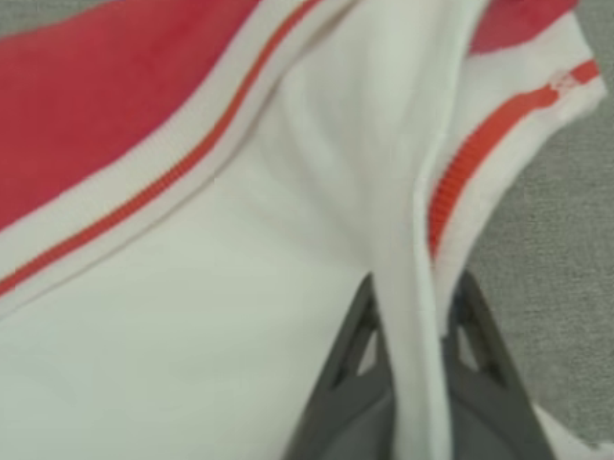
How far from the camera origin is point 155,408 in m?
0.164

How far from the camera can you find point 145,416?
0.164 metres

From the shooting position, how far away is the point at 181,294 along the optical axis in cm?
17.3

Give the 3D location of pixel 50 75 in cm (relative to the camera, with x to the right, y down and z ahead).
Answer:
(-7.2, -4.4, 20.3)

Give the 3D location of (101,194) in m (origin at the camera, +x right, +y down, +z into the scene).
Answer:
(-0.053, -0.009, 0.186)

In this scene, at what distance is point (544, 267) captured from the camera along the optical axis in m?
0.194

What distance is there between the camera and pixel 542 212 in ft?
0.656

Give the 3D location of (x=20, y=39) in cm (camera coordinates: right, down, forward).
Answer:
(-8.3, -5.5, 20.8)

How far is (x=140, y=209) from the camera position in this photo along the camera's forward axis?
0.603 ft

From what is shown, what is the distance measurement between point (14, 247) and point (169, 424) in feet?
0.209

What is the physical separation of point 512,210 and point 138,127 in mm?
109

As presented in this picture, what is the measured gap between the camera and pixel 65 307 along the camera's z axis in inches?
7.03

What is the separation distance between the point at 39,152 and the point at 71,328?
2.05 inches

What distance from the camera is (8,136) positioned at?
0.650ft

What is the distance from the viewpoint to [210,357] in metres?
0.163
